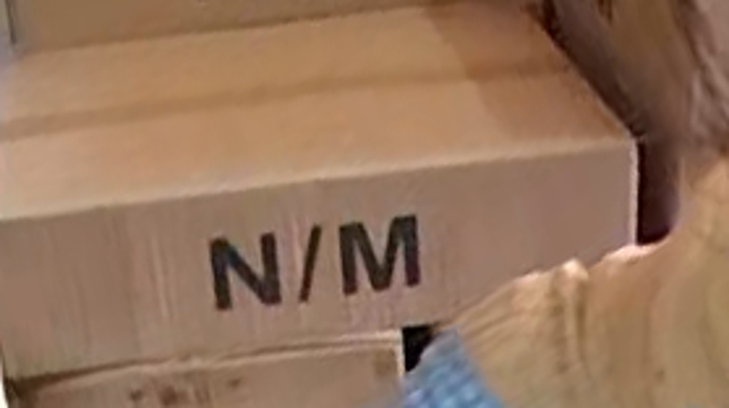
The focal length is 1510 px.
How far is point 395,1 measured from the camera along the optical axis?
194.1 centimetres

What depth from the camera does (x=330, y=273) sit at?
1.55 metres

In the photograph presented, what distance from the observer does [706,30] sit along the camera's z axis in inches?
62.38

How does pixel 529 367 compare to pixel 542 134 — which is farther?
pixel 542 134

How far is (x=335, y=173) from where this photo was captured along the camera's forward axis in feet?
5.24

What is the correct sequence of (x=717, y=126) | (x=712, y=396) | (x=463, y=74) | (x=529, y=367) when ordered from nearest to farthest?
(x=712, y=396)
(x=529, y=367)
(x=717, y=126)
(x=463, y=74)

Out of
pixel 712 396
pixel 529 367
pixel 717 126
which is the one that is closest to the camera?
pixel 712 396

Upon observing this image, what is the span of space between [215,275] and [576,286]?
1.16 m

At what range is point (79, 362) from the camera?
60.04 inches

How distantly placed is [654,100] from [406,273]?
1.045 ft

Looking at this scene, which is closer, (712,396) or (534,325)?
(712,396)

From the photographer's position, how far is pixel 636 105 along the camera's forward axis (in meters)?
1.60

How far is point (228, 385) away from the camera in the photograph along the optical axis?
1555mm

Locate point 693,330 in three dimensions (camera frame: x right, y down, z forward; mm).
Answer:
(74, 29, 345)

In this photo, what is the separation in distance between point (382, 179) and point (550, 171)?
185mm

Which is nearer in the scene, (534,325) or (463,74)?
(534,325)

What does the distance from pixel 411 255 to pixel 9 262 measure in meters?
0.41

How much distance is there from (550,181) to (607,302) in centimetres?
125.0

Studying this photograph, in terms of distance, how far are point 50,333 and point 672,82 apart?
0.70 m

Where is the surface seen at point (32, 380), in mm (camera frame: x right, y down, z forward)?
(-333, 177, 1501)

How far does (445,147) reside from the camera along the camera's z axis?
1622 millimetres

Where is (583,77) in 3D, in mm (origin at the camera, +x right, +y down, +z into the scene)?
(248, -144, 1715)

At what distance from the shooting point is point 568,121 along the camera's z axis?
1.64m
